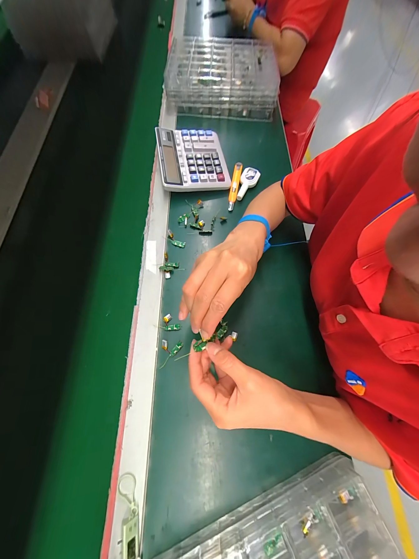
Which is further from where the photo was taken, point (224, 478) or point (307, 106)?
point (307, 106)

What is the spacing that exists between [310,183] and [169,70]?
51.9cm

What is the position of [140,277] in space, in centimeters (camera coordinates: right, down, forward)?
(-13.4, -0.3, 40.3)

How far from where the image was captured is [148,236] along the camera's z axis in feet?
1.426

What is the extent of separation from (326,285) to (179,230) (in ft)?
0.979

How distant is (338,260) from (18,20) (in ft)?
3.557

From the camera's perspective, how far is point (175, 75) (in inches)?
21.34

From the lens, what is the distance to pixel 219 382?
244mm

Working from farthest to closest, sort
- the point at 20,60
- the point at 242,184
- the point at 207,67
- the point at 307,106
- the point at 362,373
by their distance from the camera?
the point at 307,106, the point at 20,60, the point at 207,67, the point at 242,184, the point at 362,373

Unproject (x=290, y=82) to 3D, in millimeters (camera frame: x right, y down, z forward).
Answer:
(270, -655, 687)

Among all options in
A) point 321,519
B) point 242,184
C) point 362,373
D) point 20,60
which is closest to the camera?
point 362,373

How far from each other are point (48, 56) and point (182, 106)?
52.2 cm

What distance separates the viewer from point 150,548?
10.41 inches

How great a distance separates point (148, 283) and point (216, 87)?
0.525 metres

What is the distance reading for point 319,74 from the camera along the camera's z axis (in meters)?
0.777

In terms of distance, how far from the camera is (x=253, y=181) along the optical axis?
47.2 centimetres

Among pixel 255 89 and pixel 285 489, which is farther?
pixel 255 89

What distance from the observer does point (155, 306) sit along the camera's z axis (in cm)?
38.3

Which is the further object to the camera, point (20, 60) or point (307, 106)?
point (307, 106)

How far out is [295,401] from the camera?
213mm

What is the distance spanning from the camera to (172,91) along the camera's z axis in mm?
532

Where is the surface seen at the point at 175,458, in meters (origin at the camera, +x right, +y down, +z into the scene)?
(-0.049, 0.260, 0.300)

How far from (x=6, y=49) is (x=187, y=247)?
3.127 ft
